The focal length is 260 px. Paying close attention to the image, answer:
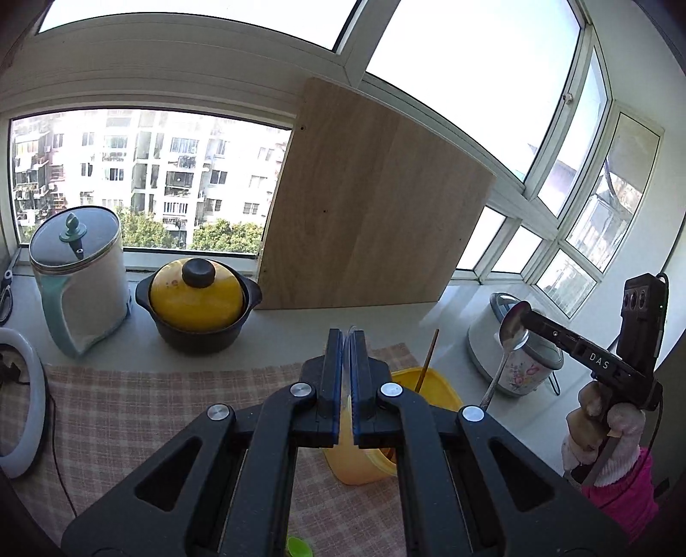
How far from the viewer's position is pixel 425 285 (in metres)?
0.698

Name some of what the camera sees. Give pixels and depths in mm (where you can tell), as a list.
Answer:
- metal spoon [513, 326]: 223 mm
- checked cloth [128, 407]
- large wooden board [368, 205]: 474 mm
- white lidded jug [82, 278]
- yellow lid [197, 295]: 319 mm
- yellow tub [441, 390]: 303 mm

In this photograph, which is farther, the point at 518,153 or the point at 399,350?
the point at 518,153

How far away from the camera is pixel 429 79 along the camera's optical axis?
1.519 ft

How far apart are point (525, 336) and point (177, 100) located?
54.0cm

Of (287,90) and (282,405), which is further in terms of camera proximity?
(287,90)

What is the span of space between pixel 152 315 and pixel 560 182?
1.670m

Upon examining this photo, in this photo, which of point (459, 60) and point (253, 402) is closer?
point (253, 402)

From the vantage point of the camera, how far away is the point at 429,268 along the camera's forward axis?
667 millimetres

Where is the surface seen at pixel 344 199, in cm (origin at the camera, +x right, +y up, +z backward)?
(0.2, 12.4, -44.3)

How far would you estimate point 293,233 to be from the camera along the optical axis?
434 mm

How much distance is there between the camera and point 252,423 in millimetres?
67

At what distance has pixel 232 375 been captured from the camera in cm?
34.7

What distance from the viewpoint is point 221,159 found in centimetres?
40.9

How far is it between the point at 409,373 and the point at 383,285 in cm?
32.4

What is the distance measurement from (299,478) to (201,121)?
555 mm

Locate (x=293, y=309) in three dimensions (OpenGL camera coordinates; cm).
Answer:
(-10.1, -7.7, -52.1)

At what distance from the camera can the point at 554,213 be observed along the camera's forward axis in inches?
45.19
